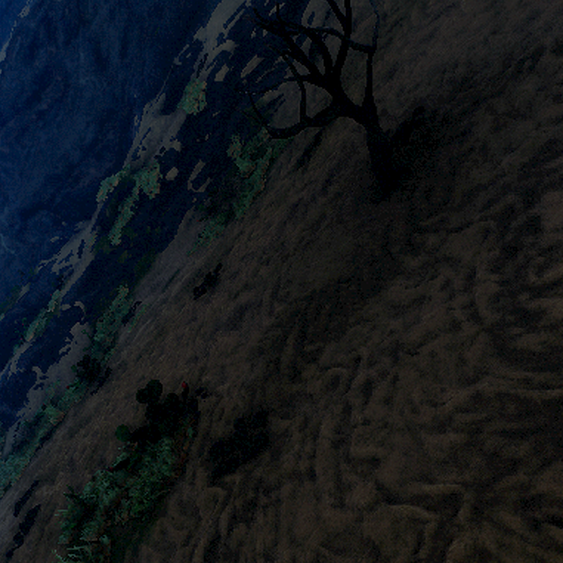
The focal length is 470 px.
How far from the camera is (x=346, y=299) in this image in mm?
4090

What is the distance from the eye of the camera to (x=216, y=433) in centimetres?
437

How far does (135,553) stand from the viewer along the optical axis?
161 inches

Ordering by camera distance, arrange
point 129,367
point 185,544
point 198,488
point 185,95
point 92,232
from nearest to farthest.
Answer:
1. point 185,544
2. point 198,488
3. point 129,367
4. point 185,95
5. point 92,232

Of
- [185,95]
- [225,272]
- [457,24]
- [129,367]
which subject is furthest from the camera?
[185,95]

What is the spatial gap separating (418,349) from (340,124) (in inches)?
223

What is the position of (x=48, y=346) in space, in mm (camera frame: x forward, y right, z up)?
(16149, -8171, -2330)

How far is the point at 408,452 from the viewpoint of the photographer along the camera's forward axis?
2.48 m

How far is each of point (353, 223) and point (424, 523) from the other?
3.37m

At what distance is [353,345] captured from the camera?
11.8 ft

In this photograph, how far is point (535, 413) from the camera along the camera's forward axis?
6.87 ft

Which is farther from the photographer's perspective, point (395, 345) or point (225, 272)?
point (225, 272)

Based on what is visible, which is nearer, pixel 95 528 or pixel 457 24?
pixel 95 528

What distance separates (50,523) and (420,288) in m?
6.72

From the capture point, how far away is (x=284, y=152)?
9.92 m

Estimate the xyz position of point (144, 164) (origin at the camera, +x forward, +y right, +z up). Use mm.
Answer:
(16763, -4743, 3898)

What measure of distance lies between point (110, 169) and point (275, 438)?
20.0 m

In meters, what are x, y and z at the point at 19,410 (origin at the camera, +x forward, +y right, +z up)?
(16.03, -9.26, -4.59)

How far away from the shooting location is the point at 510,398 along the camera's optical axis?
222 centimetres

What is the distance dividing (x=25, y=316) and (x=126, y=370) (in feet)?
40.5

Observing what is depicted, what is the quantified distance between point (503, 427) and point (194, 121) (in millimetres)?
13689

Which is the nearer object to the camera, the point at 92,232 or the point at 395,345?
the point at 395,345

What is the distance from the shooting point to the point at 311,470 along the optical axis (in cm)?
299
